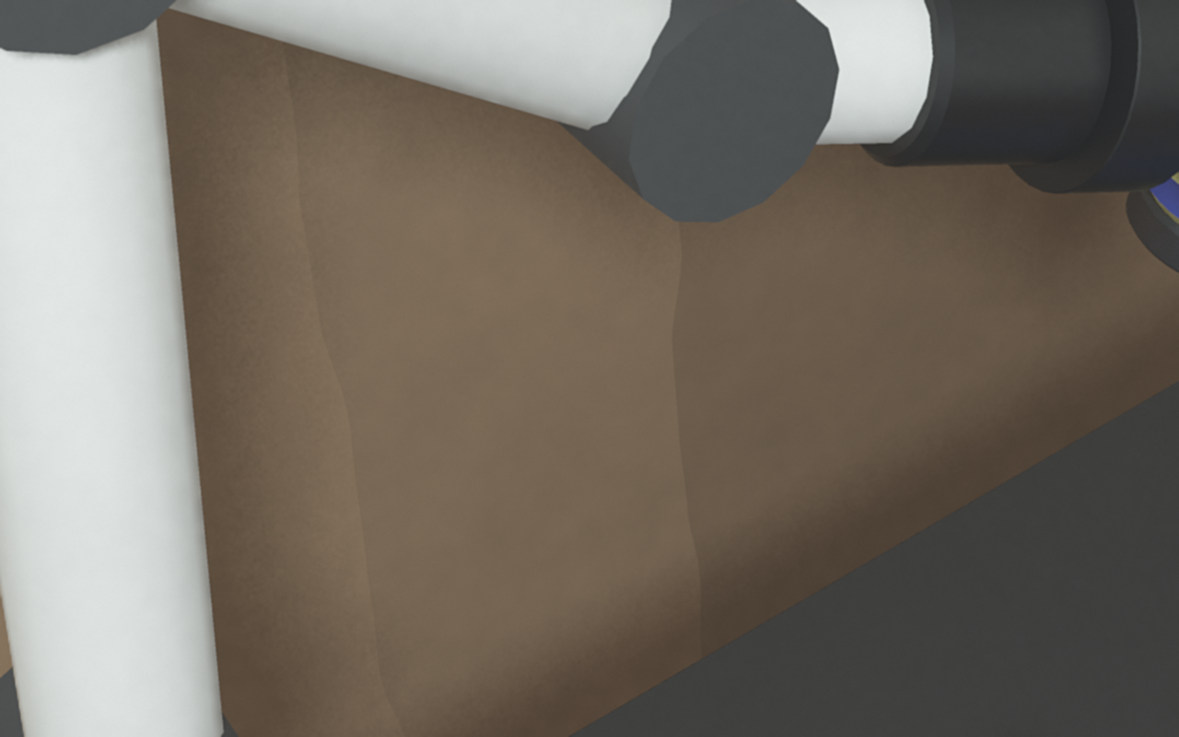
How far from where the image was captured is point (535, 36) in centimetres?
60.0

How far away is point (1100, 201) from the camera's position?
1.368 metres

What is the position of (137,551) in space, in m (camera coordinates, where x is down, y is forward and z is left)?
(0.043, 0.588, 0.107)

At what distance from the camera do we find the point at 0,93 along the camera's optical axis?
0.507m

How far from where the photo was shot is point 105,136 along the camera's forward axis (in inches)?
20.50

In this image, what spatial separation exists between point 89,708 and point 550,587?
652 mm

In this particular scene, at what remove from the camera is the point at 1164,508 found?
3.136ft

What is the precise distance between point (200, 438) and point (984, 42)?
48.7 centimetres

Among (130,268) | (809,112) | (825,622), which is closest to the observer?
(130,268)

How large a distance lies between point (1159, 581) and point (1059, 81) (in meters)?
0.294

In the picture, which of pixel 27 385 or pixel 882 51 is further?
pixel 882 51

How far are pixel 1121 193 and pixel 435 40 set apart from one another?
86.3 centimetres

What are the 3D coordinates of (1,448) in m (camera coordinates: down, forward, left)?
(0.018, 0.569, 0.135)

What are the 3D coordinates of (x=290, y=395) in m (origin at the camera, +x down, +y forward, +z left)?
(0.012, 1.082, 0.131)

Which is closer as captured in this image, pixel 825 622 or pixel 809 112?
pixel 809 112

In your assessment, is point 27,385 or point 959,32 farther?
point 959,32

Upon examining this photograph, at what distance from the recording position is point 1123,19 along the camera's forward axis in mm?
697

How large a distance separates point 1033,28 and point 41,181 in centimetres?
29.6

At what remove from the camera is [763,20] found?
640 mm

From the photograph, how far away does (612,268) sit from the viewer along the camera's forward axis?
45.77 inches

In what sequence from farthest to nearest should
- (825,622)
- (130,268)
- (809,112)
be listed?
(825,622) > (809,112) > (130,268)

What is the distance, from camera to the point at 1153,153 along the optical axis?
0.711m

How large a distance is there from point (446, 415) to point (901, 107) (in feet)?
1.620
